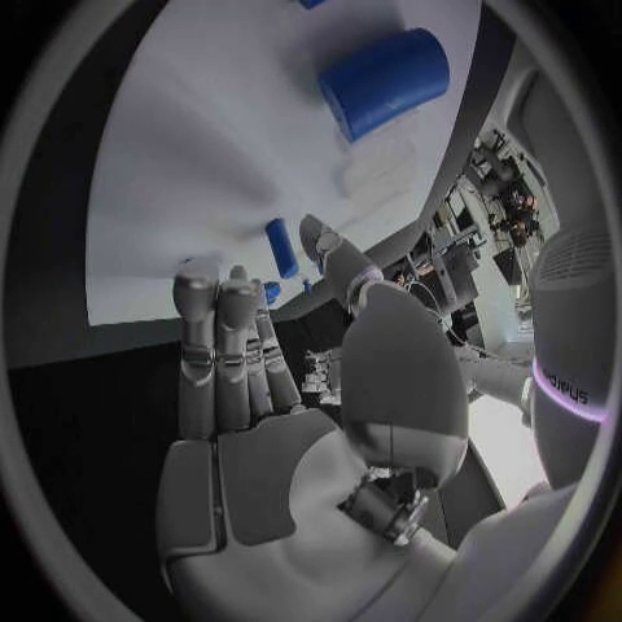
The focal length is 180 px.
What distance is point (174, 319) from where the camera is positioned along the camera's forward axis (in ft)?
0.739

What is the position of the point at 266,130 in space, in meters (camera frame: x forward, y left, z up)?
(0.074, 0.022, 0.079)

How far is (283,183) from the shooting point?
0.112 m

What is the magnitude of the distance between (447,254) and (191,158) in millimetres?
1661

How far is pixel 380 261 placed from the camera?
55.6 centimetres

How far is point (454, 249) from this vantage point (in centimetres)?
111.8

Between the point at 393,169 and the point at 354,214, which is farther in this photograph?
the point at 354,214

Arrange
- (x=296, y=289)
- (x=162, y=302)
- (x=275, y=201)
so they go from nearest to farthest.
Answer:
(x=275, y=201)
(x=162, y=302)
(x=296, y=289)

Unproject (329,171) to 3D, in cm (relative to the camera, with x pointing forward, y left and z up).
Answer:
(12.2, -1.9, 8.9)

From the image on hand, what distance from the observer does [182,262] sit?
12.0 cm

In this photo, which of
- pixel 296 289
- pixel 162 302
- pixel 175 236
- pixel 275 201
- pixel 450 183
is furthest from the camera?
pixel 296 289

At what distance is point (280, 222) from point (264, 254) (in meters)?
0.055

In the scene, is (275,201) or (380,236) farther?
(380,236)

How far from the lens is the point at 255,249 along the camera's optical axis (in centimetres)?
16.5

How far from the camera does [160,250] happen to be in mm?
96

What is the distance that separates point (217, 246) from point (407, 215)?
0.314 meters

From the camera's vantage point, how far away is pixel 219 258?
144 millimetres

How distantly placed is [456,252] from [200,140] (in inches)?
67.08

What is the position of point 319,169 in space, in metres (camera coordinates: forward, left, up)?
(0.116, -0.010, 0.086)

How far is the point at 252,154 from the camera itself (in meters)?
0.082

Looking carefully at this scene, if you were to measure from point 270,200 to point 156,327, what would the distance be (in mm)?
244

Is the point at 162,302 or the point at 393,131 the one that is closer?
the point at 393,131

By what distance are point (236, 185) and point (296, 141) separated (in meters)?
0.043
